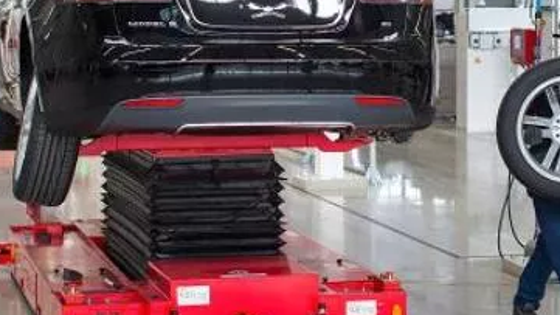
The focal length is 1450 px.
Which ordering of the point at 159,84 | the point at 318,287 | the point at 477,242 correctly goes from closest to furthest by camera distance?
the point at 159,84, the point at 318,287, the point at 477,242

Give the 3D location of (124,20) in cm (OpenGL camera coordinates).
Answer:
(-54, 47, -505)

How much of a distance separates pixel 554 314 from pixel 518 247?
198 cm

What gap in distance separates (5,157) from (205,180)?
8.36 metres

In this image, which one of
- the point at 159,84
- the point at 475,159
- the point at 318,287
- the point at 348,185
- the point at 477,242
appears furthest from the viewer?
the point at 475,159

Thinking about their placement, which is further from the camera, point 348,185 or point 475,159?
point 475,159

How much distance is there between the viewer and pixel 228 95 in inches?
201

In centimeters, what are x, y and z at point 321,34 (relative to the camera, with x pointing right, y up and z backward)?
(15, 44, -521)

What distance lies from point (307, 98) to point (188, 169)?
108 centimetres

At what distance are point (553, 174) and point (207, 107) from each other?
5.34 feet

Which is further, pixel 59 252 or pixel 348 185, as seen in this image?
pixel 348 185

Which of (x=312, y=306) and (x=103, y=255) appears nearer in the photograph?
(x=312, y=306)

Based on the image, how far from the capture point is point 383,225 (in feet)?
32.2

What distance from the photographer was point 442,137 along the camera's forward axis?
1664 cm

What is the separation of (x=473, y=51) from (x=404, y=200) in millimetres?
6269

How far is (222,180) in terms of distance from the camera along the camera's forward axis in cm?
614

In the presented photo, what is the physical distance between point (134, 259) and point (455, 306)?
159 cm

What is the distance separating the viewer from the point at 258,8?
516cm

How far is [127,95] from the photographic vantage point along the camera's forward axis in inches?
198

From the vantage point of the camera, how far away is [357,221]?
10.1 m

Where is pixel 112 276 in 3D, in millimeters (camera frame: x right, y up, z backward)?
(-722, -515, -6298)

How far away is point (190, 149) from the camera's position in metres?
5.84

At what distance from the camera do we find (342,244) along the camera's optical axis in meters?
9.06
